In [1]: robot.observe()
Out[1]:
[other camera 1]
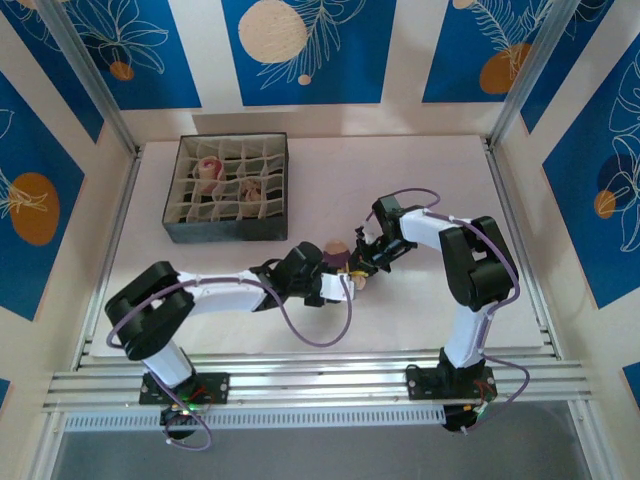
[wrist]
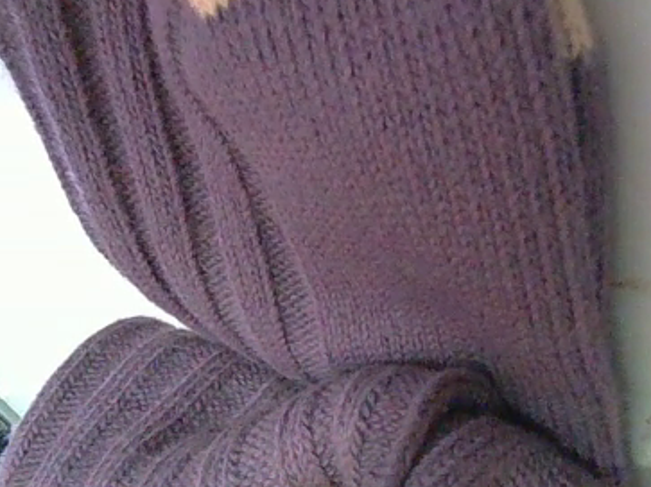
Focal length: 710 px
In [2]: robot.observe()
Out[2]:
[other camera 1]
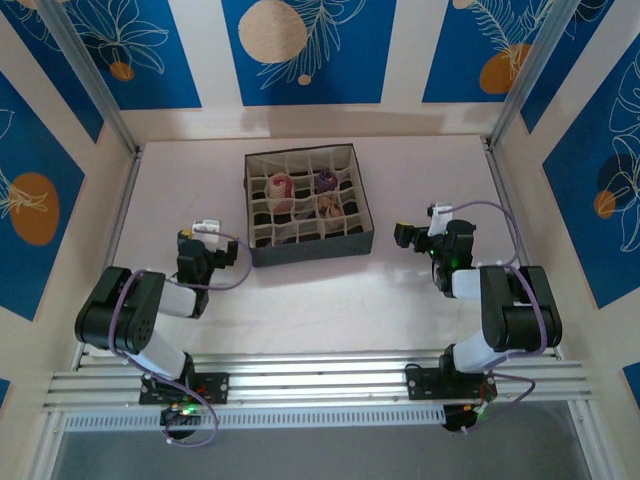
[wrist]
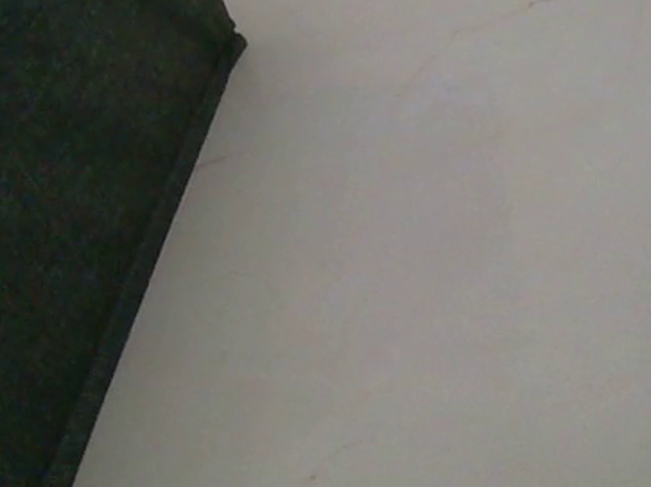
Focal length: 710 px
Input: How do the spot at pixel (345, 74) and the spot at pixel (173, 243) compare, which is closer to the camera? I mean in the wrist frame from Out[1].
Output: The spot at pixel (345, 74)
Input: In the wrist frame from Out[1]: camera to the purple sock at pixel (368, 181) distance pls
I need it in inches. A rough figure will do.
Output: 3 inches
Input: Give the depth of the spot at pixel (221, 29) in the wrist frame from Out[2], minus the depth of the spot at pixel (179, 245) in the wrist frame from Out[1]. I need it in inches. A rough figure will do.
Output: 9 inches
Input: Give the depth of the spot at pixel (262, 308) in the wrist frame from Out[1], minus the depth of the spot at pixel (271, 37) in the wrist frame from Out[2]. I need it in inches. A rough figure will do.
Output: -10 inches
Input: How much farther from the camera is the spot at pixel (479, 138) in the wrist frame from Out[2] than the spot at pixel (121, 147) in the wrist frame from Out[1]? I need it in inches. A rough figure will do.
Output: 6 inches
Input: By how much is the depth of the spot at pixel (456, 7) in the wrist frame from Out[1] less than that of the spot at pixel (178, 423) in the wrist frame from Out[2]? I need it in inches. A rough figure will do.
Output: 6 inches
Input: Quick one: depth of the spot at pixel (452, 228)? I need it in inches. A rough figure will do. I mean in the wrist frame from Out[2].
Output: 9 inches
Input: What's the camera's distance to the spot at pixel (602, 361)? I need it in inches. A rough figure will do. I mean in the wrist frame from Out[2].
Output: 7 inches
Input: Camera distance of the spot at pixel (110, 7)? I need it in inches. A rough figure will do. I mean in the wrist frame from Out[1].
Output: 4 inches
